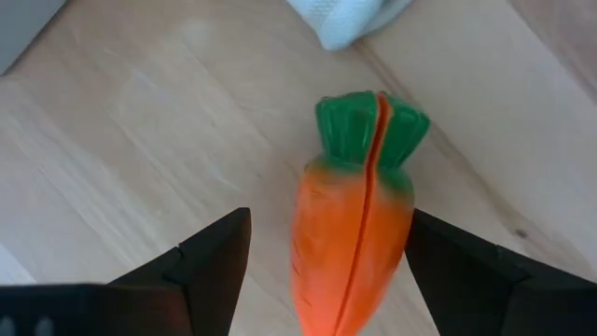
To bring the jaws onto the carrot near (353, 213) vertically in the wrist view, the gripper should travel 0.015 meters up.
The off-center distance of the carrot near (353, 213) from the gripper centerline is 0.004 meters right.
